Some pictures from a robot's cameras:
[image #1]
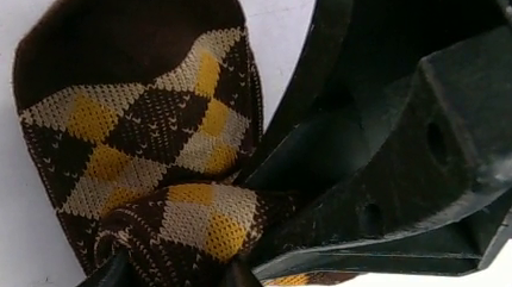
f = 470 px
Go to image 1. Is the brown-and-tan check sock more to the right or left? left
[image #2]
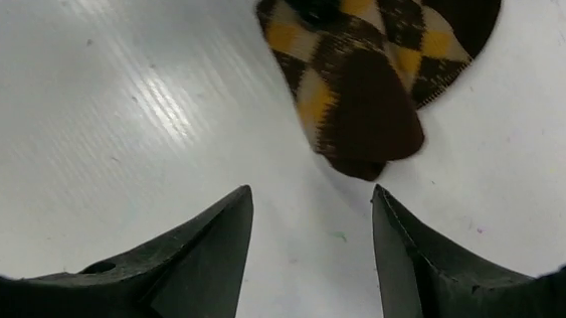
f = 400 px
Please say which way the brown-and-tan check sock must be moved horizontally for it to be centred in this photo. left
